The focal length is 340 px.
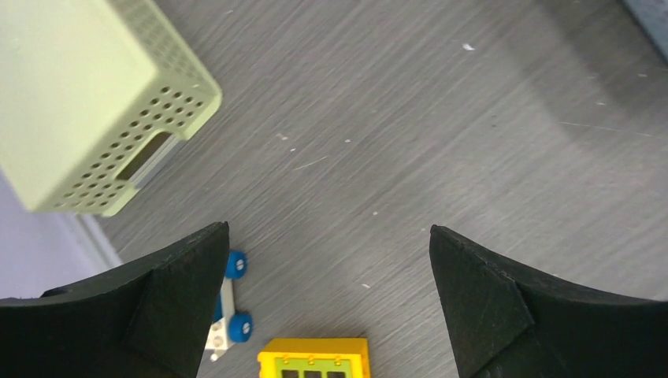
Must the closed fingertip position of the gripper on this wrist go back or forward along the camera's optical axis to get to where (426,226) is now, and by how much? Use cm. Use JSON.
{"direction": "forward", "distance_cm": 15.8}

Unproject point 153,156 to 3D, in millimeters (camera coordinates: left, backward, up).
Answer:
(192, -360, 37)

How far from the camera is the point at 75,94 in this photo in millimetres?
298

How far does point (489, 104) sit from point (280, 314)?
28.0 centimetres

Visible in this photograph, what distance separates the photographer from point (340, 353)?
298mm

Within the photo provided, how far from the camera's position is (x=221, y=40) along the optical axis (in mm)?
355

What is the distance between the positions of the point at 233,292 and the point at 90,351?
306 millimetres

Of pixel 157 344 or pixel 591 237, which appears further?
pixel 591 237

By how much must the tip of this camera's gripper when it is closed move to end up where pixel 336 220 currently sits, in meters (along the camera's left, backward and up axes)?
(-0.005, -0.178, -0.010)

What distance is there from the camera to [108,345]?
7.0 centimetres

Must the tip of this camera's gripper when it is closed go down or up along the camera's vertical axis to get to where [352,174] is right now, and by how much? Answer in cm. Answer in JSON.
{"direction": "up", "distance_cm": 3.4}

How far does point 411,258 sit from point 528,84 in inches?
7.08

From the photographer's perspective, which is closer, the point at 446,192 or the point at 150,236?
the point at 446,192

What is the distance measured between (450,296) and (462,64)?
241 mm

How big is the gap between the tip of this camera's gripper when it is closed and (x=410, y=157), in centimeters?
18.2

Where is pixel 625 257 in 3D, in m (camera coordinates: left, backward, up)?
(-0.234, -0.269, -0.053)

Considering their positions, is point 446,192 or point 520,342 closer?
point 520,342

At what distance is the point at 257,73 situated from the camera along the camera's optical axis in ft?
1.134

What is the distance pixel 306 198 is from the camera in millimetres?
335

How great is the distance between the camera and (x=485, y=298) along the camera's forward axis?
3.73 inches

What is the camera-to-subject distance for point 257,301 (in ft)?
1.147

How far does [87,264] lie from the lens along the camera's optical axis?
0.445 metres

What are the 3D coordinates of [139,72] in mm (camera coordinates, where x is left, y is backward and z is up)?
(163, -283, 100)

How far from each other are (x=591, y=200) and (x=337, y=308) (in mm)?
238

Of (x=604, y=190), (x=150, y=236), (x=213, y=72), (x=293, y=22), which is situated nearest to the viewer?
(x=604, y=190)

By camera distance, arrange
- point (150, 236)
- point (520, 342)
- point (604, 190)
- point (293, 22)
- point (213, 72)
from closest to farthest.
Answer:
point (520, 342) < point (604, 190) < point (293, 22) < point (213, 72) < point (150, 236)

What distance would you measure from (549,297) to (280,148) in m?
0.296
